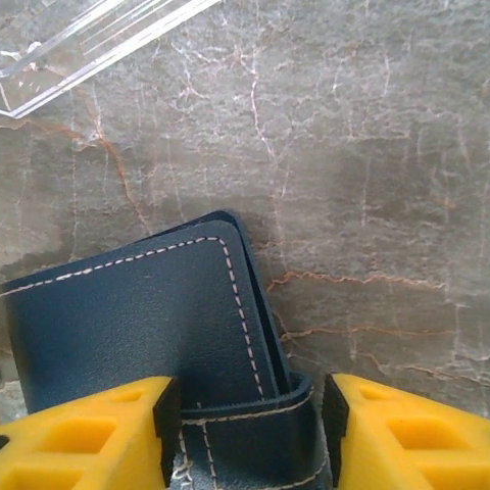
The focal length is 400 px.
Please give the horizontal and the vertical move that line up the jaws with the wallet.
Approximately 0.8 inches left and 0.7 inches up.

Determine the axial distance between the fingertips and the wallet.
About 0.4 inches, forward only.

